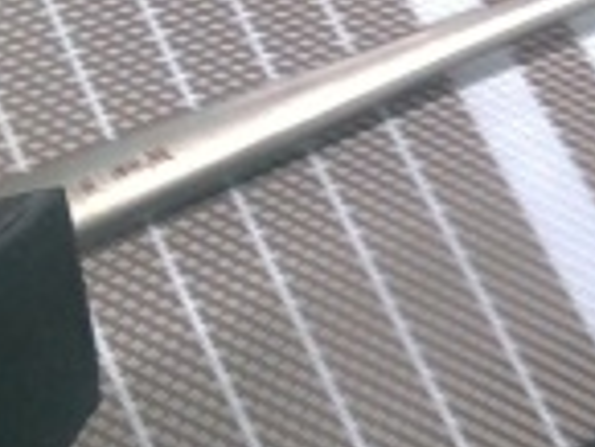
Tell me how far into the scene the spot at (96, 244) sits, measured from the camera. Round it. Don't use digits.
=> thirteen centimetres
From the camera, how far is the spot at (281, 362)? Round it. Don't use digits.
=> twelve centimetres
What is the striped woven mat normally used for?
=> It is normally used to protect a table under dishes and cutlery.
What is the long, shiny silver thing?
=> A metal handle, likely a utensil's
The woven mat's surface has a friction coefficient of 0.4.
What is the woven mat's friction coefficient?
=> 0.4
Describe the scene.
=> A long, shiny metal handle lies diagonally across a brown woven surface with white stripes. A dark, blocky part, likely a gripper finger, shows at the left edge. The view is close up and slightly blurry.
